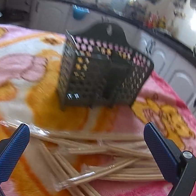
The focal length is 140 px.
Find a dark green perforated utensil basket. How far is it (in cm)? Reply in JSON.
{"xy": [102, 75], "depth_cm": 23.6}
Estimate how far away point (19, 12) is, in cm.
122.4
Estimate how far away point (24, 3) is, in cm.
130.5
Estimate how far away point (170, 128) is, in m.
0.30
